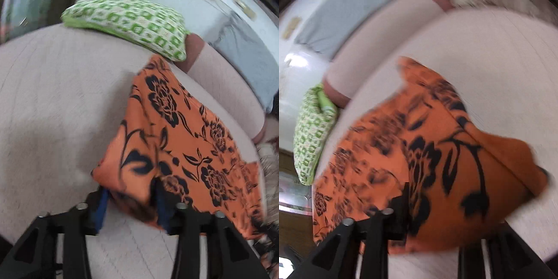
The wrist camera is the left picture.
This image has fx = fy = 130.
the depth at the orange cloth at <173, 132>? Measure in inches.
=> Around 6.8 in.
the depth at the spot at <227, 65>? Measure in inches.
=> Around 20.3 in.
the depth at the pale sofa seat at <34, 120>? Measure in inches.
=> Around 4.4 in.
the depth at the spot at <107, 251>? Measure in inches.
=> Around 3.2 in.
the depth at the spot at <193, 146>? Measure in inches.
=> Around 7.5 in.
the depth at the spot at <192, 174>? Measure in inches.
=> Around 6.2 in.
